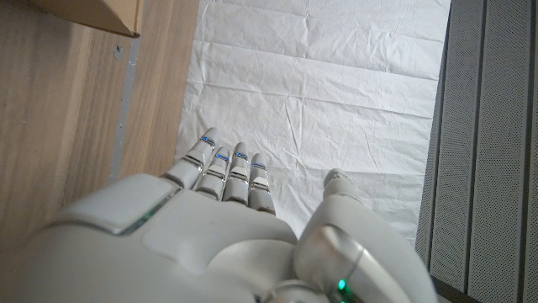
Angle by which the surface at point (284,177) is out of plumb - 2°
